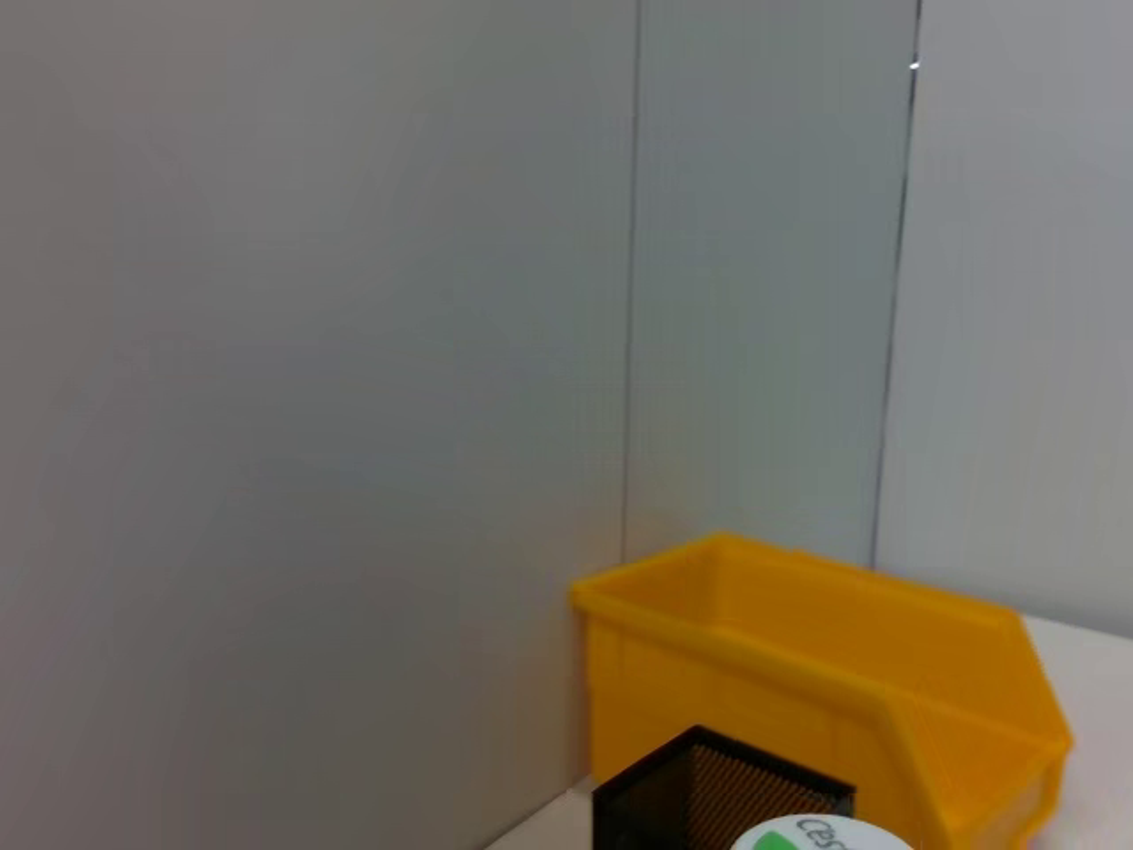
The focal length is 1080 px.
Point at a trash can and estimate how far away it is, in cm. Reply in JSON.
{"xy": [832, 710], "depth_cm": 47.6}
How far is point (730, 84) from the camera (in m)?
0.642
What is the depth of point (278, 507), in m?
0.425
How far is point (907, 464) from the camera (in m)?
0.912
